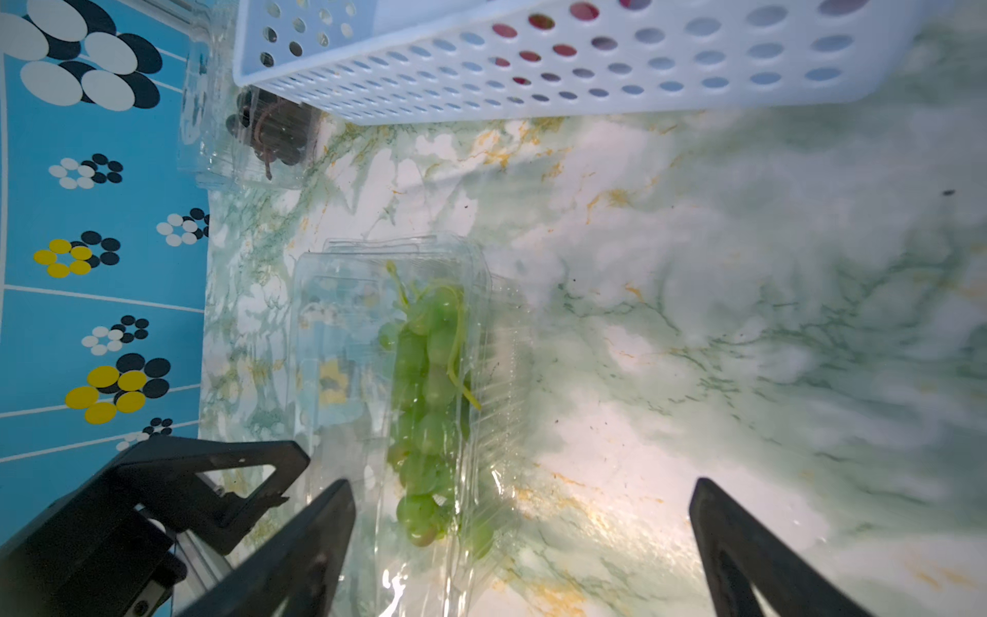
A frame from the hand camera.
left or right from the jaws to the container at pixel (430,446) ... Left
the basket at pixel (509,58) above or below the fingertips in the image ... Above
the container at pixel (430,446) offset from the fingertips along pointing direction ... 6.3 centimeters
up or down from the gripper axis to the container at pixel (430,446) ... Down
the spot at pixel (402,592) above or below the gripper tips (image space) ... Below
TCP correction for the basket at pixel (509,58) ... 0.3 centimeters left; 10.7 centimeters up
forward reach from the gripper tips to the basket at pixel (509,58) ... 9.4 centimeters
